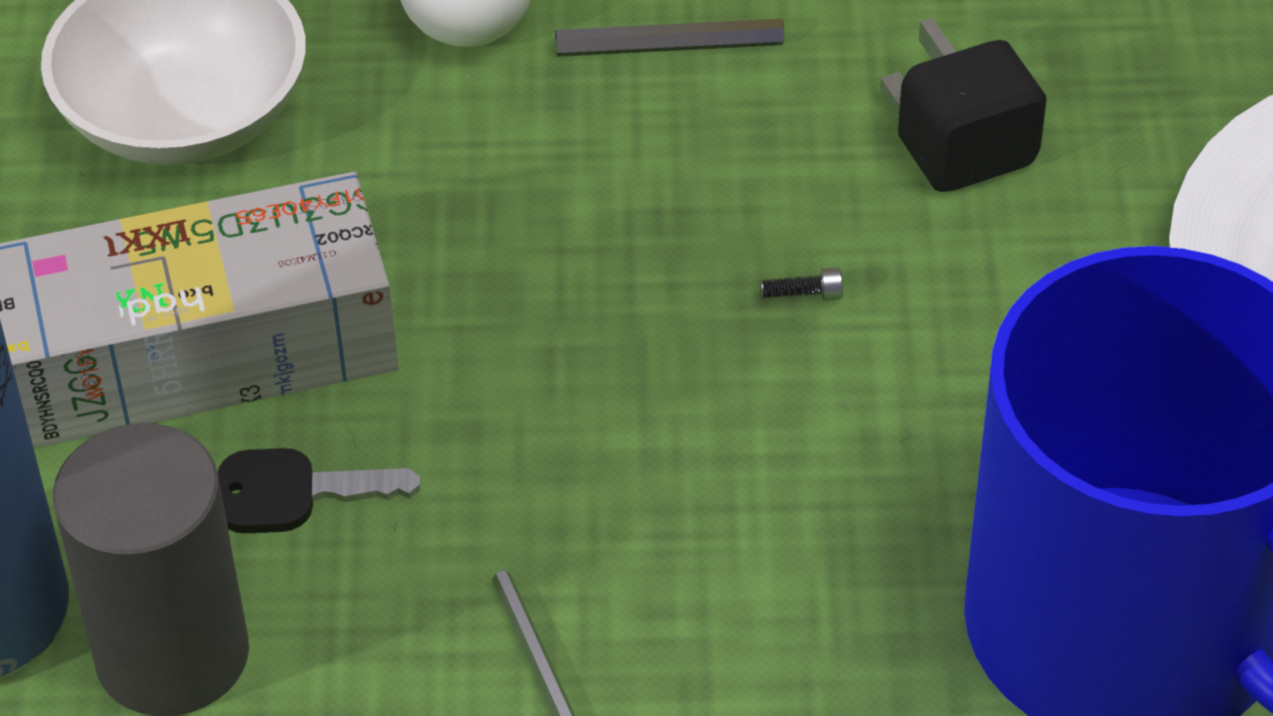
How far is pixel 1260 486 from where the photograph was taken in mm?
835

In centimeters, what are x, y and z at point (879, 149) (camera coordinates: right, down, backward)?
(7.3, -6.3, -95.8)

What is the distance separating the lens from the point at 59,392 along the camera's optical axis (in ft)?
2.864

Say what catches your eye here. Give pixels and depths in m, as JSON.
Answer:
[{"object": "key", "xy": [295, 487], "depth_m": 0.874}]

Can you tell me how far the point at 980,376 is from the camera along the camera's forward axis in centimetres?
90.1

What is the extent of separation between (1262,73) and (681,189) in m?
0.185

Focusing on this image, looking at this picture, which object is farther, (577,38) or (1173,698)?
(577,38)

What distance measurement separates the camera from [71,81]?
0.960 metres

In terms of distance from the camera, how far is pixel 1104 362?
0.827 meters

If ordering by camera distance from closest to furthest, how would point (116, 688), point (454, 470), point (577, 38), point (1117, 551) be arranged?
point (1117, 551) → point (116, 688) → point (454, 470) → point (577, 38)

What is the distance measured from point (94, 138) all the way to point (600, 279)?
6.09 inches

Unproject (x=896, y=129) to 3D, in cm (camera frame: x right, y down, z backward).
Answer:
(7.9, -6.9, -96.3)

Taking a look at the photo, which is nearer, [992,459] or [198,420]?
[992,459]

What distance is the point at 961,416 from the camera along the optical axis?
0.891 meters

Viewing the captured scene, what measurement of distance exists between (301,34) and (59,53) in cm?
7.4

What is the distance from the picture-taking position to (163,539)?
30.56 inches

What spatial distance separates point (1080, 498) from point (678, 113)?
0.261m

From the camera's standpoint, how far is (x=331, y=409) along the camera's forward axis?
0.896 metres
